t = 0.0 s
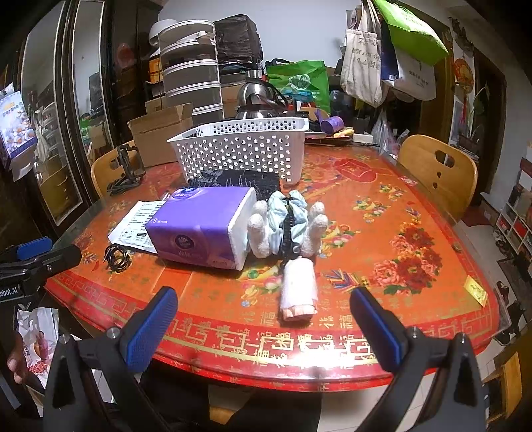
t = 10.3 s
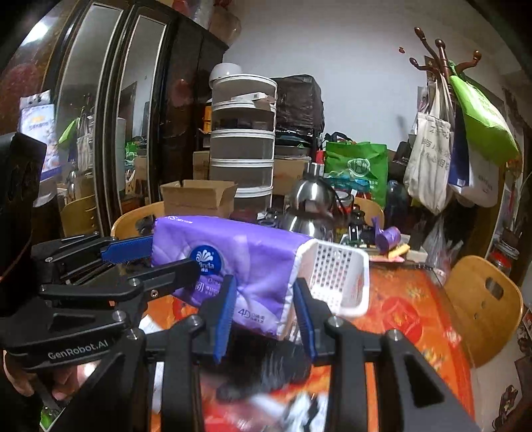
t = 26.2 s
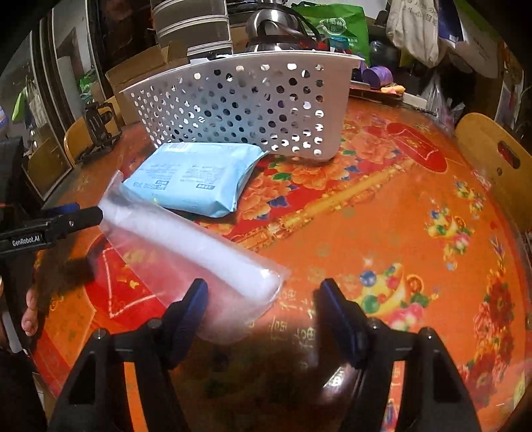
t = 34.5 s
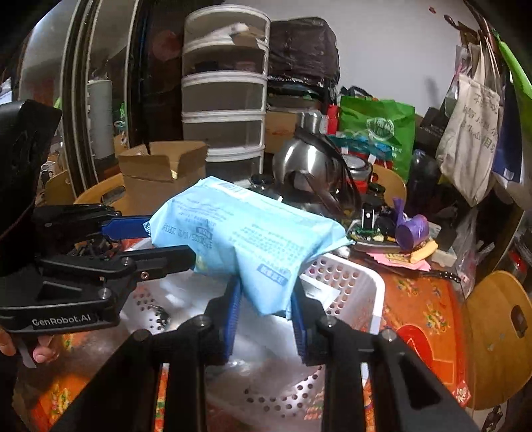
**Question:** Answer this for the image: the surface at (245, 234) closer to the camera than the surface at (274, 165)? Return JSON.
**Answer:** {"estimate": true}

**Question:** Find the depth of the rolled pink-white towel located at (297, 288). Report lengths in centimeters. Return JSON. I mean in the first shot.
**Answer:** {"estimate_cm": 18.5}

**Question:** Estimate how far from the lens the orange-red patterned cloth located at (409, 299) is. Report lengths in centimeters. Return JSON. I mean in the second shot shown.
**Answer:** {"estimate_cm": 40.1}

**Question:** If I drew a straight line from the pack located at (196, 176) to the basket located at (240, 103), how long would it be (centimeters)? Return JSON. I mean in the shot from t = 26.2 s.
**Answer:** {"estimate_cm": 8.2}

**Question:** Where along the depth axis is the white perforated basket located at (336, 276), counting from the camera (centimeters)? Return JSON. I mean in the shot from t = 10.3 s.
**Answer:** {"estimate_cm": 42.5}

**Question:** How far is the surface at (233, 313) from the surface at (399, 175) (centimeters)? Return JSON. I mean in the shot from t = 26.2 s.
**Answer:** {"estimate_cm": 23.0}

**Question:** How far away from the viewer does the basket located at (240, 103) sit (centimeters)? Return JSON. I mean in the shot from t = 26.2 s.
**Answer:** {"estimate_cm": 16.9}

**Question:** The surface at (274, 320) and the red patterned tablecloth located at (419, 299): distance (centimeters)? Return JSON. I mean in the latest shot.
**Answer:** {"estimate_cm": 36.4}

